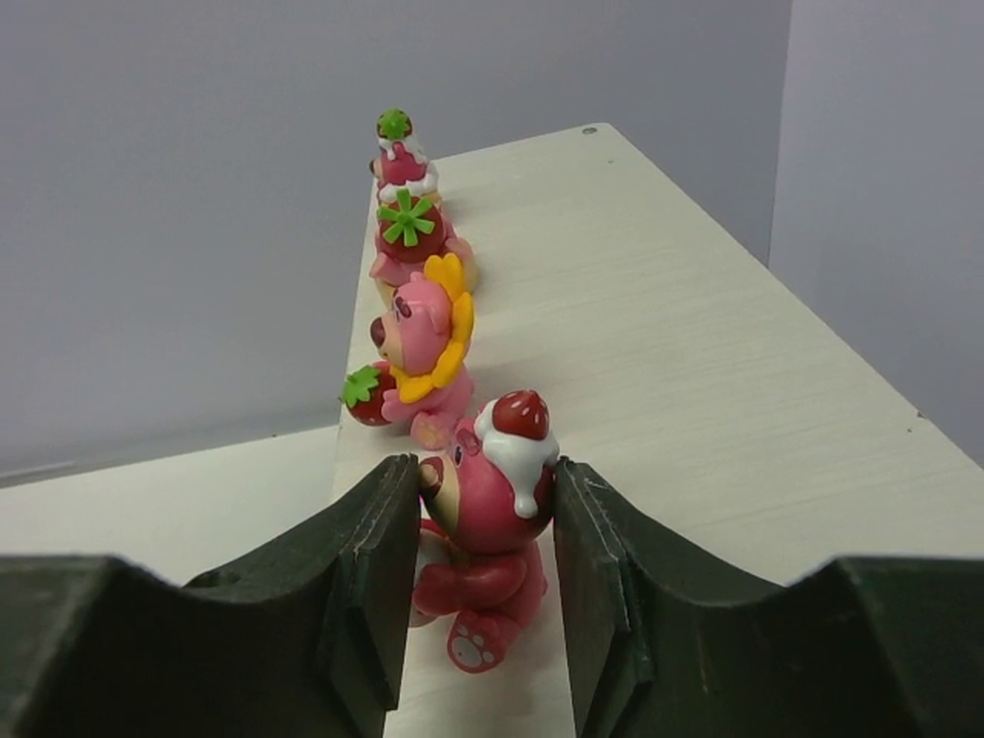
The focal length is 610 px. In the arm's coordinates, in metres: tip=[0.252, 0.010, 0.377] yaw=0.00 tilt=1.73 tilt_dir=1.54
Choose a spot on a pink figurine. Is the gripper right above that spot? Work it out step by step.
Pink figurine: at (489, 500)
Where the gripper would land: (476, 443)
Offset right in the image: about 0.005 m
Offset up in the image: about -0.025 m
Image right, in the arm's axes = (cos(yaw), sin(yaw)) = (cos(0.00), sin(0.00)) = (1.000, 0.000)
Image up, in the arm's axes = (-sin(yaw), cos(yaw)) = (0.000, 1.000)
Move = offset right * image right + offset up * image up = 0.005 * (1.000, 0.000) + (-0.025) * (0.000, 1.000) = (0.005, -0.025) m
Goal = tip + move = (0.252, 0.010) + (0.005, -0.025) = (0.257, -0.015) m
Distance to move = sqrt(0.005^2 + (-0.025)^2) = 0.025 m
Lined up (within 0.02 m)? 0.025 >= 0.02, so no
